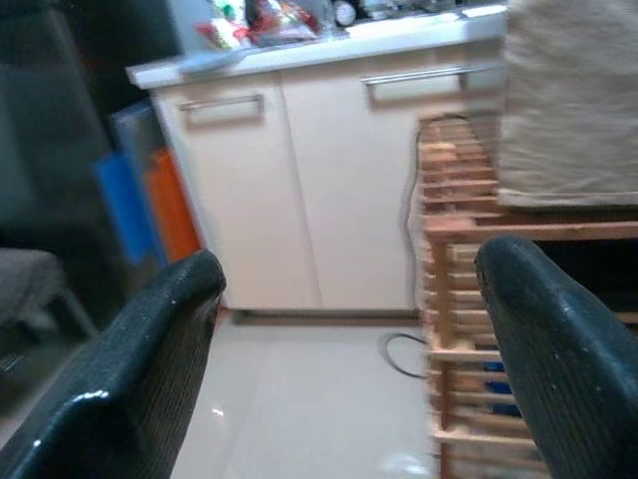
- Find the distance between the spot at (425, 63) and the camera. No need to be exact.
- 0.82 m
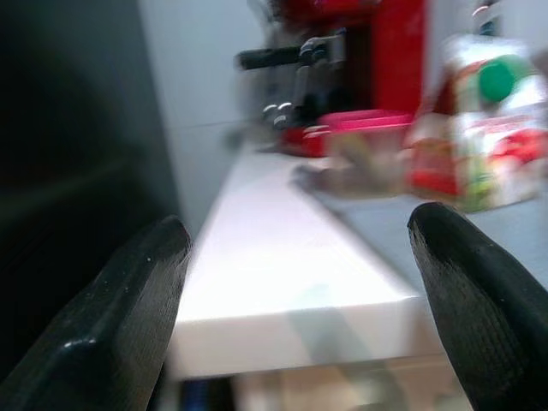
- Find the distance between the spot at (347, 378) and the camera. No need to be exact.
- 0.19 m
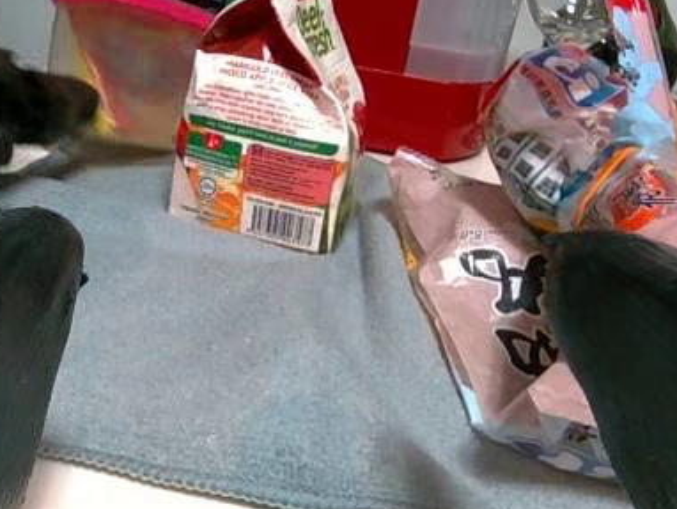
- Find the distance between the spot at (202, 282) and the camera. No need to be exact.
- 0.23 m
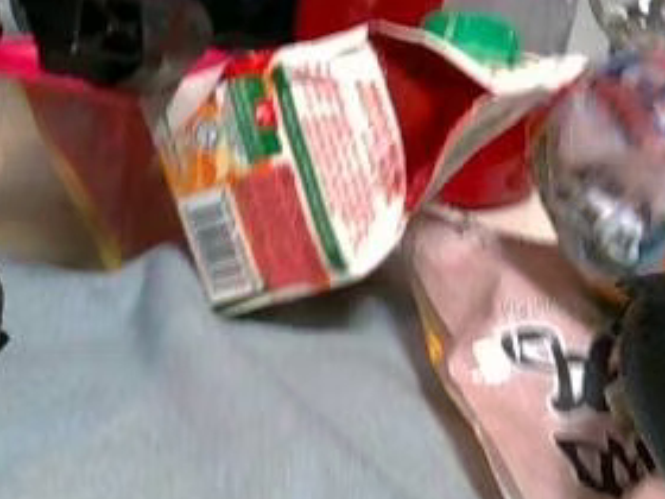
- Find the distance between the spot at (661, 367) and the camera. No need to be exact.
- 0.10 m
